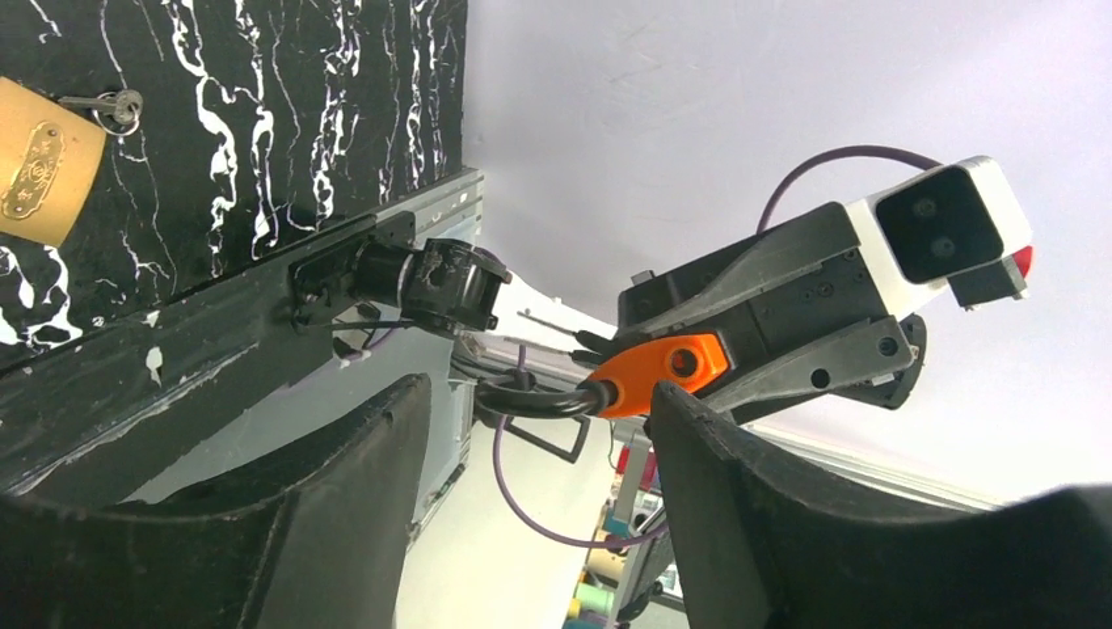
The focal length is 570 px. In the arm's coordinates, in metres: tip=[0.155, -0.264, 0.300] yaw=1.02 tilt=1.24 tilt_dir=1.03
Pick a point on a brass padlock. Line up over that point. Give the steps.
Brass padlock: pixel (51, 143)
Going straight down, the gripper lands: left of the image
Offset right in the image ≈ 0.071 m
Offset up in the image ≈ -0.027 m
Image right, in the arm's axes = (cos(yaw), sin(yaw)) = (cos(1.02), sin(1.02)) = (0.523, 0.852)
Image up, in the arm's axes = (-sin(yaw), cos(yaw)) = (-0.852, 0.523)
Move = offset right × image right + offset up × image up = 0.071 × (0.523, 0.852) + (-0.027) × (-0.852, 0.523) = (0.060, 0.046) m
Target = tip + move = (0.155, -0.264) + (0.060, 0.046) = (0.215, -0.218) m
Distance to move = √(0.060² + 0.046²) = 0.076 m
Lined up already (within 0.02 m)? 0.076 ≥ 0.02, so no
